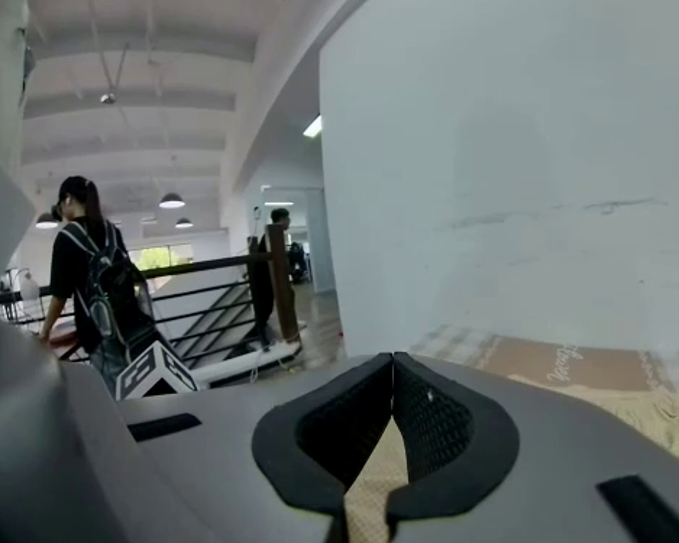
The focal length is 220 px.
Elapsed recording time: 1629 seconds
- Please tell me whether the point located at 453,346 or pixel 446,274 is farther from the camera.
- The farther one is pixel 446,274.
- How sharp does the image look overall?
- Somewhat soft and slightly blurry.
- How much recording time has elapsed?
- The elapsed recording time is 1629 seconds.
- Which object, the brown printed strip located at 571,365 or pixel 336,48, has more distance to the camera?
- Pixel 336,48.
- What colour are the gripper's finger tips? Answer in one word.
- Black
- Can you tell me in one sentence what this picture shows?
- A gripper with black, textured jaws is in the foreground, with a white wall beside it and two people near a railing in a bright indoor space behind.
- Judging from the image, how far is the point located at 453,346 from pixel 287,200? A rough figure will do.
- ~4708 millimetres
